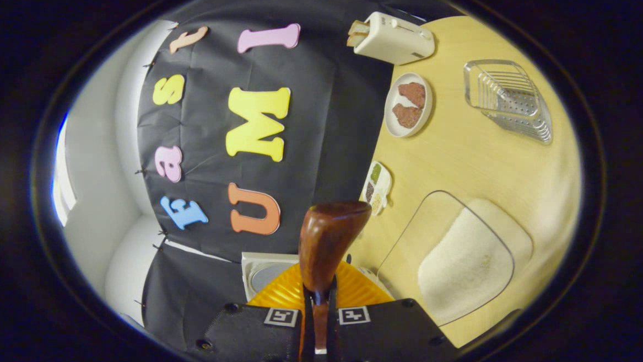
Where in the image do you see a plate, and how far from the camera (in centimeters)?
(408, 104), 41.9 centimeters

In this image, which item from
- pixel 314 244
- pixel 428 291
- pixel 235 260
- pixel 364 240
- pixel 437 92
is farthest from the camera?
pixel 235 260

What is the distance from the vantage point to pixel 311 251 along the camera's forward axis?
8.0 centimetres

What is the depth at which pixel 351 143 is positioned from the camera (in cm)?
72.2

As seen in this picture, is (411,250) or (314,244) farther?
(411,250)

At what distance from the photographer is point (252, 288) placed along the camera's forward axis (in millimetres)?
411

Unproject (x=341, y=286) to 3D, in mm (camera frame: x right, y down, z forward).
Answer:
(13, 73, 91)

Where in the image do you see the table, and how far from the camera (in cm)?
(456, 151), 26.4 cm

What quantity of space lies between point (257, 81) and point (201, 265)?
1197 millimetres

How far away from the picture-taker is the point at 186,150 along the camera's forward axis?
71.2cm

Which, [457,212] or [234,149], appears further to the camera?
[234,149]

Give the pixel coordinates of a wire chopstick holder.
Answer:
[508,99]

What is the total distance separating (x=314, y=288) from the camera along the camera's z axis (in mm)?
88

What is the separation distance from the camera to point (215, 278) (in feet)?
2.521

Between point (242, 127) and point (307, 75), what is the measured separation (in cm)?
37.9

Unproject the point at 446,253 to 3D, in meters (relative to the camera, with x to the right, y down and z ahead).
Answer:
(0.234, 0.147, 0.241)

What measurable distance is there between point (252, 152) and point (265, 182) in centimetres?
17.1

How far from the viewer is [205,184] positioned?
789 millimetres

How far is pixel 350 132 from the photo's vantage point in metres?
0.704

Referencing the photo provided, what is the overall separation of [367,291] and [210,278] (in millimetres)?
1147

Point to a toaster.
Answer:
(393, 38)
